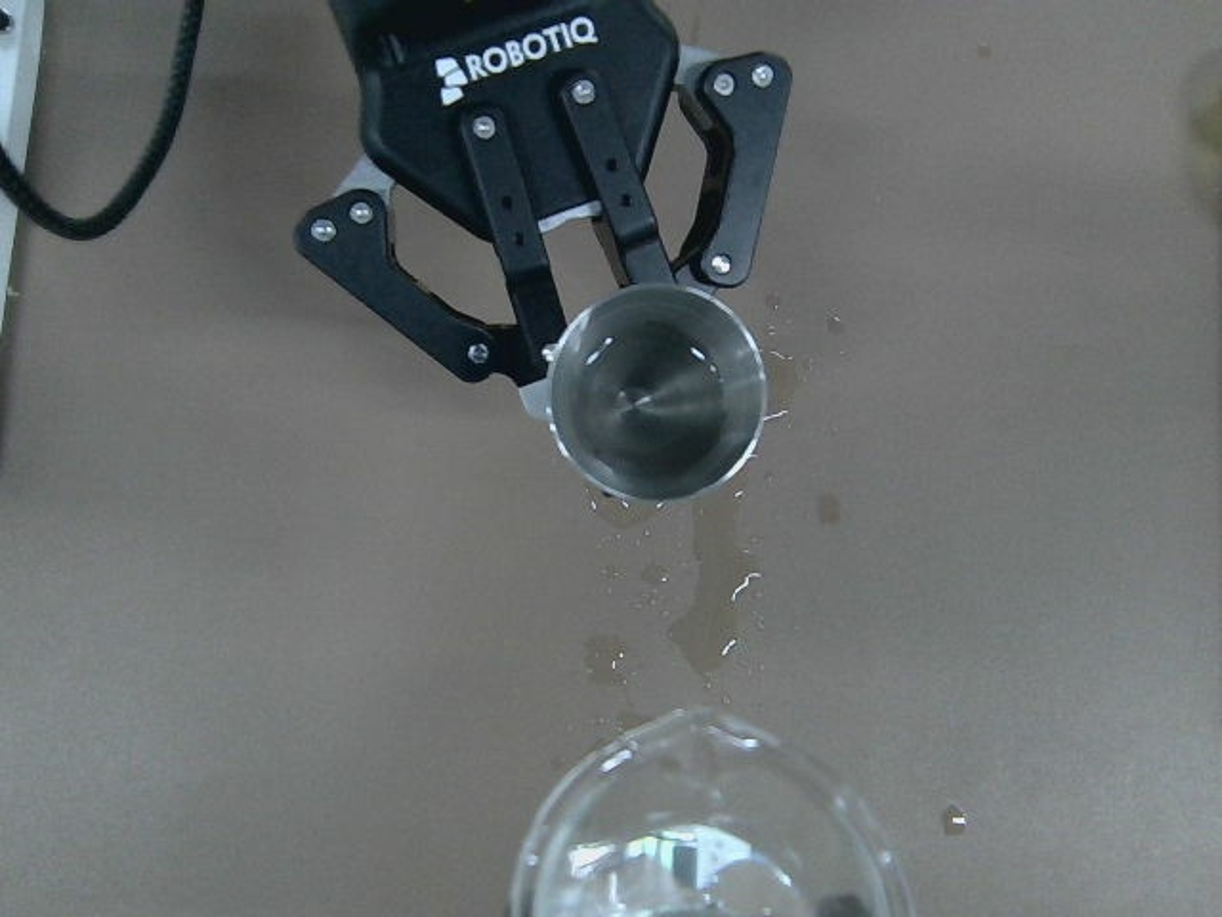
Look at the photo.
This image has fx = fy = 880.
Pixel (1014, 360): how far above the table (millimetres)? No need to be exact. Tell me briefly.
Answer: Measured up from the table, pixel (1014, 360) is at 0 millimetres.
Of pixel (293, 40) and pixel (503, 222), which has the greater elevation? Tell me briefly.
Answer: The one that's higher is pixel (503, 222).
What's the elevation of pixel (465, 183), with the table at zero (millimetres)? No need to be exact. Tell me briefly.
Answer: Measured up from the table, pixel (465, 183) is at 195 millimetres.
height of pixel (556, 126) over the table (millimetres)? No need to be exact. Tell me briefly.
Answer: Relative to the table, the height of pixel (556, 126) is 198 millimetres.
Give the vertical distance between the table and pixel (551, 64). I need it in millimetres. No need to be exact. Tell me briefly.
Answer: Measured up from the table, pixel (551, 64) is at 202 millimetres.
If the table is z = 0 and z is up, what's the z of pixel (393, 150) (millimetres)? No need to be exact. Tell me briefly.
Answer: Measured up from the table, pixel (393, 150) is at 199 millimetres.
